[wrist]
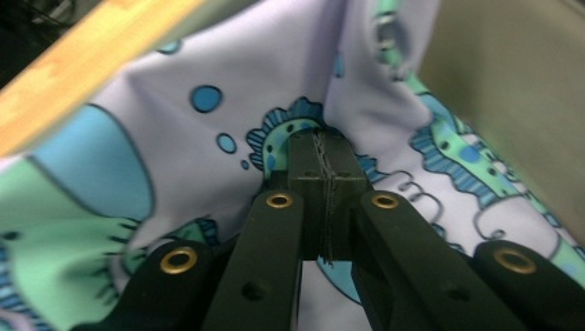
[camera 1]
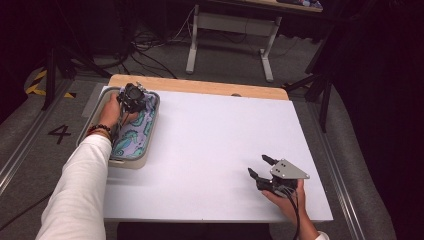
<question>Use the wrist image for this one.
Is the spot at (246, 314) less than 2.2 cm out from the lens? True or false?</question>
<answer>false</answer>
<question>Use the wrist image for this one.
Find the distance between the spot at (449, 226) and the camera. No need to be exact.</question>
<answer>9 cm.</answer>
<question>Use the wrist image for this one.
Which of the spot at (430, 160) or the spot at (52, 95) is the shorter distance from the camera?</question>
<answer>The spot at (430, 160), I think.</answer>
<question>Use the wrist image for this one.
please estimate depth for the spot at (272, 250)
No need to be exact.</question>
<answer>The depth is 6 cm.</answer>
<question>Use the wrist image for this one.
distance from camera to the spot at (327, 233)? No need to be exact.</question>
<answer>I'd say 9 cm.</answer>
